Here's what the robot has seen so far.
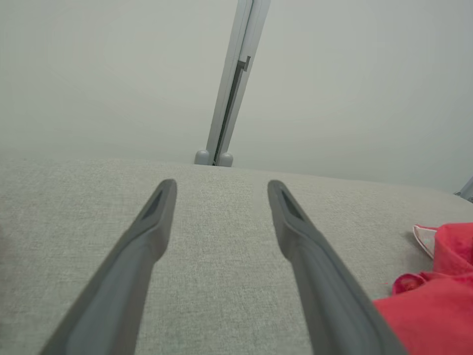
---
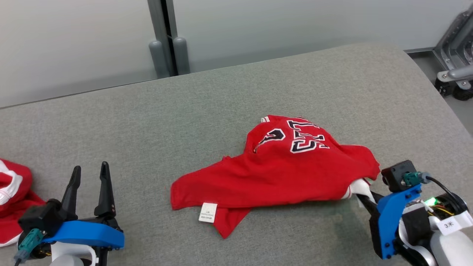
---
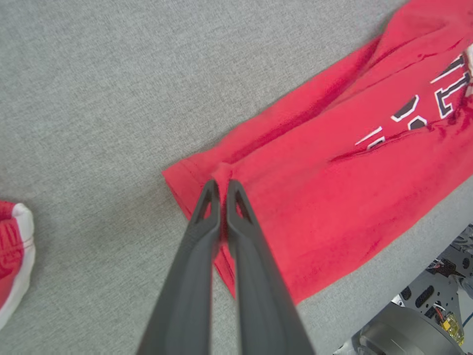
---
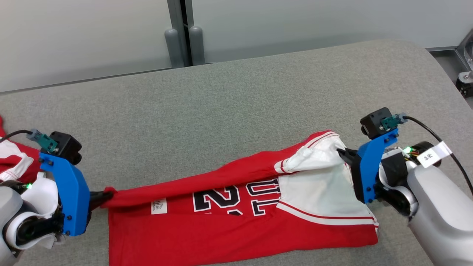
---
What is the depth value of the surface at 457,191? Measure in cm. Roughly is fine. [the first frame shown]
104 centimeters
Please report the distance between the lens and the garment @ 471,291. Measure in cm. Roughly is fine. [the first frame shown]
18 centimeters
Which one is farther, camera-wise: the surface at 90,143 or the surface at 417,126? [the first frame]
The surface at 417,126
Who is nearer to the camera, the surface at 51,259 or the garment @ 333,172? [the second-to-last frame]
The surface at 51,259
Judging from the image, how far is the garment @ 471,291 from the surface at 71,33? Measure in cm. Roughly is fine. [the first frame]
72 centimeters
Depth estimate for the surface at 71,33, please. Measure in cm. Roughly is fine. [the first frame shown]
47 centimeters
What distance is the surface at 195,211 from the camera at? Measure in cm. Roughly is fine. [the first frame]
28 centimeters
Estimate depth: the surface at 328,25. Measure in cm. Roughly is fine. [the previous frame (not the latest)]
19 centimeters
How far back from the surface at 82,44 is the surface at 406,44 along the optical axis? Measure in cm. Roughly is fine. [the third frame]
4 centimeters
